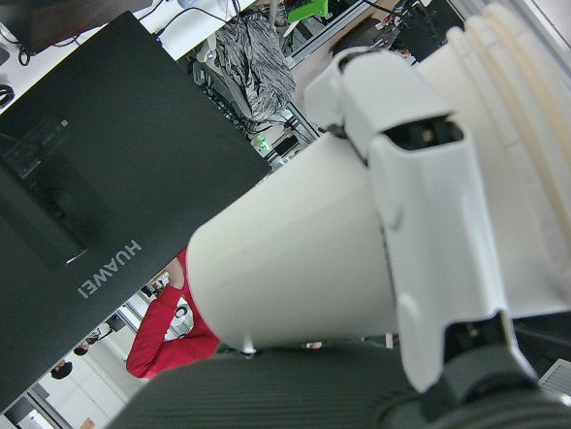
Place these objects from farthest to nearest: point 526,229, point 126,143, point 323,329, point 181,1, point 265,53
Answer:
point 265,53 > point 181,1 > point 126,143 > point 323,329 > point 526,229

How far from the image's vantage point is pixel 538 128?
84mm

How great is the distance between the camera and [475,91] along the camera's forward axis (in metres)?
0.091

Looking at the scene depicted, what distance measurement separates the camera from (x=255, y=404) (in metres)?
0.089

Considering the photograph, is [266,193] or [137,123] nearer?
[266,193]

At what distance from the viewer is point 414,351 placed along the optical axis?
8.4cm

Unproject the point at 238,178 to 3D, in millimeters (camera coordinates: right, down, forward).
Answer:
(-65, -51, 636)

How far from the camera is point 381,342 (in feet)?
0.419

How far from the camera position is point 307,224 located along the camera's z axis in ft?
0.358

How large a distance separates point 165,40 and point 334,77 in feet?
3.280

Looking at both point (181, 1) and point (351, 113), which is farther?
point (181, 1)

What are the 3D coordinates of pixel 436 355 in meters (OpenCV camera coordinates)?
(0.027, 0.025, 0.078)

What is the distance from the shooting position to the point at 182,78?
25.23 inches

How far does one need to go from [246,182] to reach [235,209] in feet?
1.666

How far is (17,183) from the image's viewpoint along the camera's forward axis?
21.86 inches

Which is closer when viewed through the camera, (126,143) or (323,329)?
(323,329)

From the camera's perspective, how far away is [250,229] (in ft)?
0.397

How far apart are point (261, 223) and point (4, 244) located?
637 mm

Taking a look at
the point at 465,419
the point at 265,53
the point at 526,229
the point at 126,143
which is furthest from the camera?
the point at 265,53

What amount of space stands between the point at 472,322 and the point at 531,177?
1.23 inches

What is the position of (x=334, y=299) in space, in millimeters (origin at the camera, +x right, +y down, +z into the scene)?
(12, 21, 110)

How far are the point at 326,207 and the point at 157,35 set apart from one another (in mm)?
989

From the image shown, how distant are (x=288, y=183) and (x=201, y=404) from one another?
0.057m
